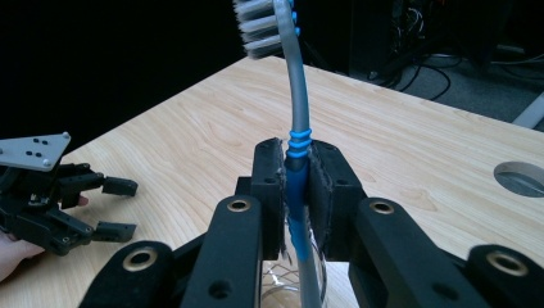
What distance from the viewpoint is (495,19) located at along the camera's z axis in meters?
1.215

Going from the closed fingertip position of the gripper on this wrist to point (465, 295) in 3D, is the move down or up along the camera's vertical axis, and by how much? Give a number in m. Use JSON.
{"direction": "down", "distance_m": 0.017}

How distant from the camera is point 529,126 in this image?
115.9 cm

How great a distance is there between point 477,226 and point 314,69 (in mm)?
380

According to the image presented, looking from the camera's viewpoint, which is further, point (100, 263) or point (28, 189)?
point (100, 263)

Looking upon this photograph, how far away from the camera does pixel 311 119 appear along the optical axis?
0.426 metres

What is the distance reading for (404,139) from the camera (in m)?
0.358

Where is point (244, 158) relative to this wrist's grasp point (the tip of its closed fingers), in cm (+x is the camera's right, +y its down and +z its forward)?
(-4.7, 0.0, 28.0)

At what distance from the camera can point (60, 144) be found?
28.4 cm

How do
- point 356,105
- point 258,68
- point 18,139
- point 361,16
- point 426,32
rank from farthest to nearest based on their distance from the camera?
point 426,32 > point 361,16 > point 258,68 > point 356,105 > point 18,139

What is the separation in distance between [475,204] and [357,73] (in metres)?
1.515

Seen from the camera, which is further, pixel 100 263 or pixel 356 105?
pixel 356 105

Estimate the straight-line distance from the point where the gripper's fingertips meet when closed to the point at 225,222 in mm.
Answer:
52

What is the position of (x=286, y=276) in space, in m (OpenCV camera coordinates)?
(0.014, 0.113, 0.256)

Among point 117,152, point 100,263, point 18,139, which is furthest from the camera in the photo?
point 117,152

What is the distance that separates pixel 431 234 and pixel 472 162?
114mm

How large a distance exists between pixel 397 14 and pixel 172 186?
1.557m

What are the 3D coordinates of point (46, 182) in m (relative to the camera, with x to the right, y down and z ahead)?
(-0.220, 0.029, 0.271)

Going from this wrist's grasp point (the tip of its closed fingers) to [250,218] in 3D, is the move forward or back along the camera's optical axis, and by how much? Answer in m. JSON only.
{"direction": "back", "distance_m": 0.045}

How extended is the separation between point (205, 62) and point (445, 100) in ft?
3.986

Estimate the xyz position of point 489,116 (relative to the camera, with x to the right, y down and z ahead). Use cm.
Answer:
(100.7, -17.4, 127.8)

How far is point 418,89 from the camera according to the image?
1.537m

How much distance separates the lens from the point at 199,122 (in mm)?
482

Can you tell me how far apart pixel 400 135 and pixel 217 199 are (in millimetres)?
251

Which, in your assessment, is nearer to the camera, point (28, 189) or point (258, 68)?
point (28, 189)

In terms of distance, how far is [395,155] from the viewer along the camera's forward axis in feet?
1.117

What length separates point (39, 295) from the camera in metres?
0.293
